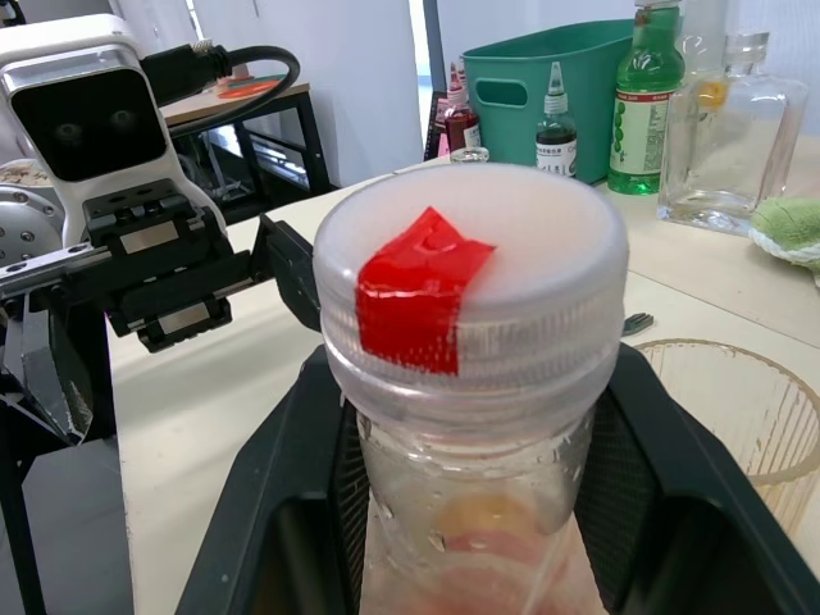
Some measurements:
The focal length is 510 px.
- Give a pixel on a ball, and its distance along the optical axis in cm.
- not found
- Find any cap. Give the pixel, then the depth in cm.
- column 469, row 276, 5.5 centimetres
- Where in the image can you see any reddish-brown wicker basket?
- reddish-brown wicker basket not found
